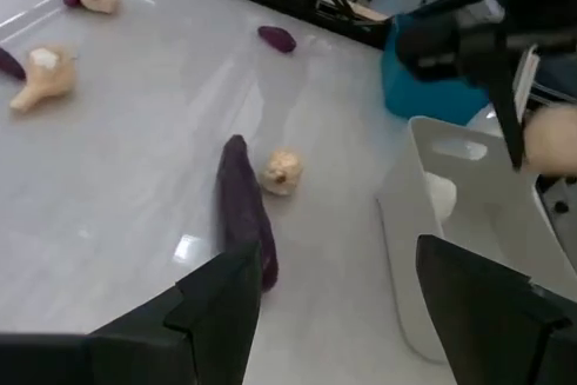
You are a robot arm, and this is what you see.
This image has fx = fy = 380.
Prompt: How far are the fingers' ends from the small eggplant at (245,219)?
[A] 26 cm [B] 16 cm
Response: B

